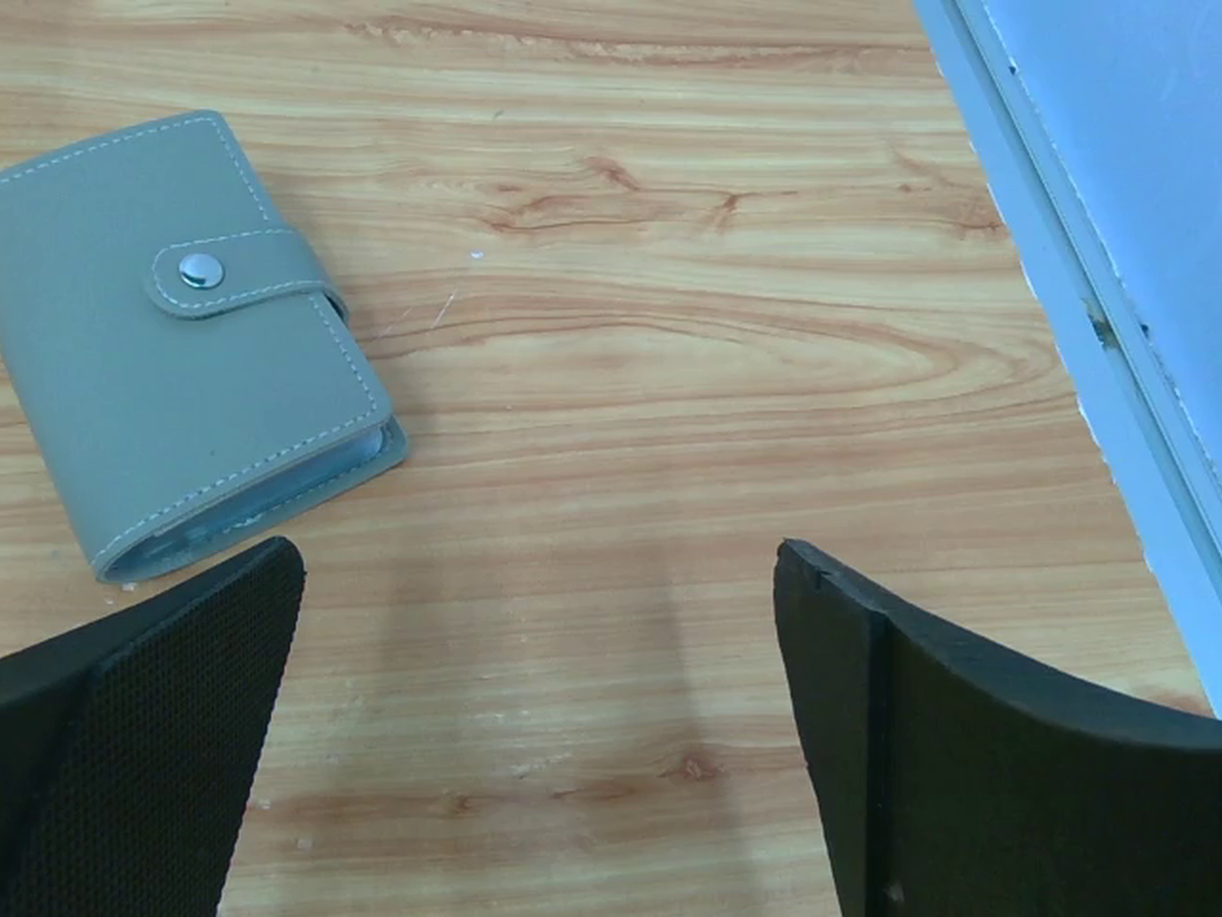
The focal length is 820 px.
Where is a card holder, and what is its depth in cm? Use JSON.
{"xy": [159, 325], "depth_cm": 18.8}
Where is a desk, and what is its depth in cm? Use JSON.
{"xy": [684, 344], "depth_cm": 24.4}
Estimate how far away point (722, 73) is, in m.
0.298
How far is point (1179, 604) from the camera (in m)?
0.253
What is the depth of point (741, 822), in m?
0.189
